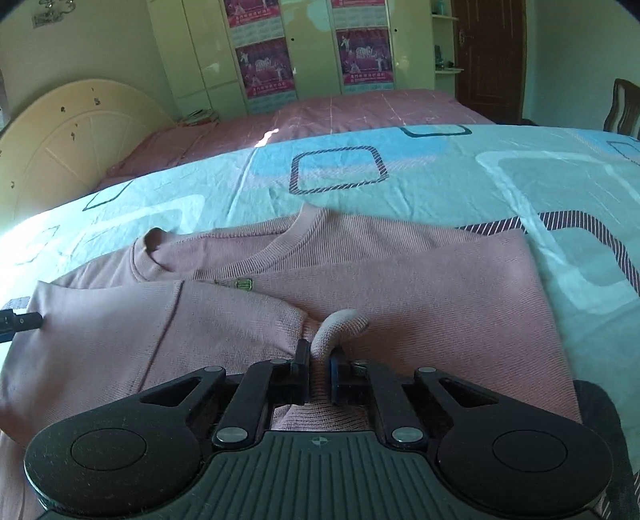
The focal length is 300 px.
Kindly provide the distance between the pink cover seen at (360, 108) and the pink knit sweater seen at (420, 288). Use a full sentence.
Going straight from the pink cover seen at (360, 108) to the pink knit sweater seen at (420, 288) covers 135.7 cm.
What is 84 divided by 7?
It is 12.
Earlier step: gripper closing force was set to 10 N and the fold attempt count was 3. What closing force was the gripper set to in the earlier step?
The gripper closing force was set to 10 N.
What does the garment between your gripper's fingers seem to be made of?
It seems to be made of soft, ribbed knit fabric.
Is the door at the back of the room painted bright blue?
No, the door at the back is dark brown.
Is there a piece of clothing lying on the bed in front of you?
Yes, a piece of clothing is lying on the bed.
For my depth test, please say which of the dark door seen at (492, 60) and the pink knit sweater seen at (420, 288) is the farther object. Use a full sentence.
Between the pink knit sweater seen at (420, 288) and the dark door seen at (492, 60), the one that lies farther from the camera is the dark door.
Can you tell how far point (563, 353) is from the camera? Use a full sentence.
The estimated depth of point (563, 353) from the camera is 12.9 cm.
